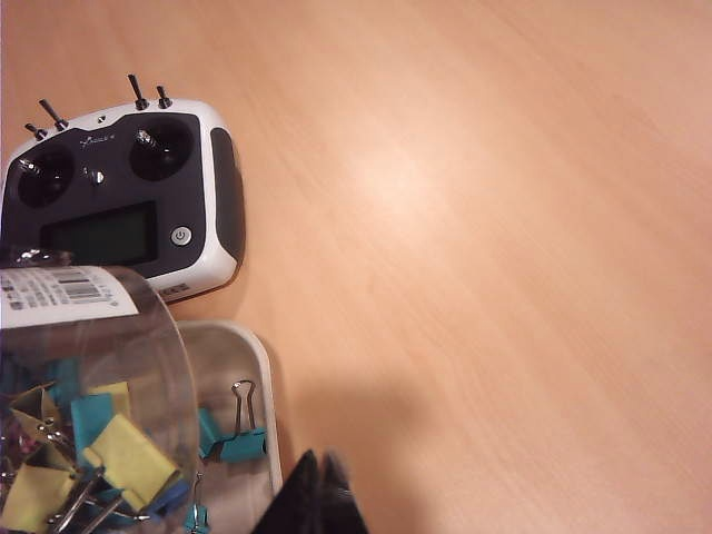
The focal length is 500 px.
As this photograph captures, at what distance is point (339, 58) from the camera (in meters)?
0.440

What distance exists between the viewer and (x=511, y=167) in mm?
359

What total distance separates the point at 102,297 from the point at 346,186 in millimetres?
241

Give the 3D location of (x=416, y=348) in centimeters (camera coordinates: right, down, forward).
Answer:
(3.4, 5.2, 31.4)

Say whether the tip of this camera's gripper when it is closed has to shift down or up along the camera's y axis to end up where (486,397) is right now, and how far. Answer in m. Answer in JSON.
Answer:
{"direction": "down", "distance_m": 0.040}

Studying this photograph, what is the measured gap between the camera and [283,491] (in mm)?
84

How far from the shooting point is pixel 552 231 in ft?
1.087

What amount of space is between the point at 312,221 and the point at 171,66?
236 mm

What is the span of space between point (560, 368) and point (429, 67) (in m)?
0.260

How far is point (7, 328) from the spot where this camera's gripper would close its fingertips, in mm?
95

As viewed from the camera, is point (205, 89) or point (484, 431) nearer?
point (484, 431)

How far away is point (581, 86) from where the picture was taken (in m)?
0.378

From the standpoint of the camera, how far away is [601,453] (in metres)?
0.271

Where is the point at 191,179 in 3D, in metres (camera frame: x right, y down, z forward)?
(-0.114, -0.057, 0.340)

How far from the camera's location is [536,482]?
0.888 feet

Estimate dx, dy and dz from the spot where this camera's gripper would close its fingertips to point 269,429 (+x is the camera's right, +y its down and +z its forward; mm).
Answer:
(-45, 58, 198)

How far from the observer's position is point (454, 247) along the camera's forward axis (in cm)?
34.0

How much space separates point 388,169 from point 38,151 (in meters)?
0.254

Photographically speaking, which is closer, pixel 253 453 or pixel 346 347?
pixel 253 453

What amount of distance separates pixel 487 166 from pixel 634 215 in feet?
0.329

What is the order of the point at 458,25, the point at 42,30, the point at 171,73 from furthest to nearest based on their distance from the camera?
the point at 42,30 > the point at 171,73 > the point at 458,25

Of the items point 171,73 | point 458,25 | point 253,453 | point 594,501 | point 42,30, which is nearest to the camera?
point 594,501

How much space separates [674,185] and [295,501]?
339 mm

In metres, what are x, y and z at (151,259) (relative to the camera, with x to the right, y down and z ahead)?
(-0.136, -0.004, 0.328)

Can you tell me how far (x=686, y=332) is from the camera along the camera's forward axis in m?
0.289

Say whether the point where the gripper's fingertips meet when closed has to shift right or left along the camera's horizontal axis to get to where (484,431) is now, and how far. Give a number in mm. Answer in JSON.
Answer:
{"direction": "right", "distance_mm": 78}

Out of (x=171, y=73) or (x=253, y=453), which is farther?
(x=171, y=73)
